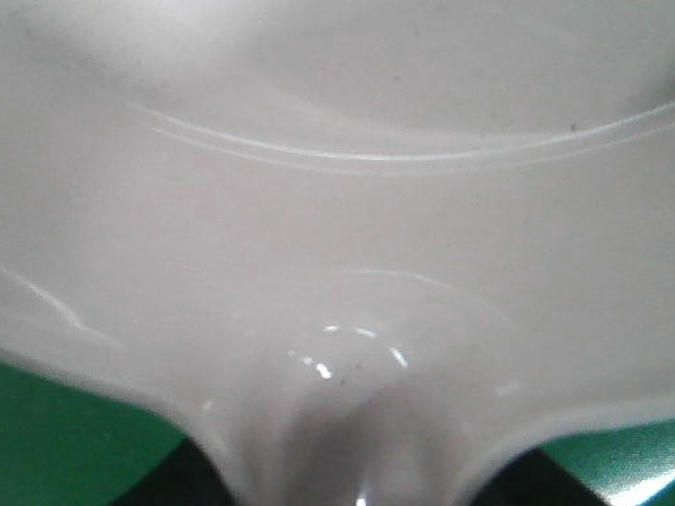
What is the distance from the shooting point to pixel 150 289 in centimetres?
10.7

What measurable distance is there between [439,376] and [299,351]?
2.3 cm

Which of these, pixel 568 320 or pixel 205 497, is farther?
pixel 568 320

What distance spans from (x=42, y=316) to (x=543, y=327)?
8.7cm

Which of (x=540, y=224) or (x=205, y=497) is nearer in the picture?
(x=205, y=497)

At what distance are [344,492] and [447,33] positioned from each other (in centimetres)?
7.3

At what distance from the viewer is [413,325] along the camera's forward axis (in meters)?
0.11

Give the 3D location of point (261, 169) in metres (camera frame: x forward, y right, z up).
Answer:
(0.115, -0.014, 0.015)

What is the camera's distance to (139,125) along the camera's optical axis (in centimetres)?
11.3

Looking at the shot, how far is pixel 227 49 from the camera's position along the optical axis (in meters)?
0.11

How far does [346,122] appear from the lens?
113mm

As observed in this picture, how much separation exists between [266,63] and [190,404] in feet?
0.21

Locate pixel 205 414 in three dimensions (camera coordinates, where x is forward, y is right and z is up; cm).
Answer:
(11.6, -2.4, -2.9)

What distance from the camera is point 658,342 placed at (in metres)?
0.10

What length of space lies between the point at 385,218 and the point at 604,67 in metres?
0.05

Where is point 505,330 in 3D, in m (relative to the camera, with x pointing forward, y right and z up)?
(0.106, 0.027, -0.013)

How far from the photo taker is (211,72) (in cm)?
11.1

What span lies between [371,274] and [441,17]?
4.4cm

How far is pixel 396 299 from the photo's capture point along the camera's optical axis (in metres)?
0.11

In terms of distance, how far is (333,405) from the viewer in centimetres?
9.7

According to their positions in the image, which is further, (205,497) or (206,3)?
(206,3)
